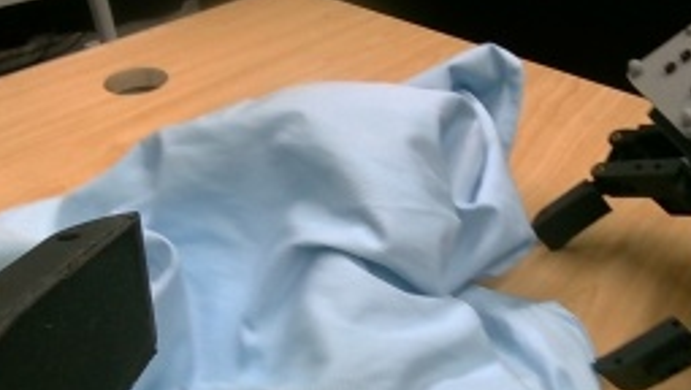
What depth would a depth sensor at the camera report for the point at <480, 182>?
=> 255 mm
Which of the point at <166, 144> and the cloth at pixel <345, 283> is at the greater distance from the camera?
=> The point at <166, 144>
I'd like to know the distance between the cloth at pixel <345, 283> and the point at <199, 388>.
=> 62 mm
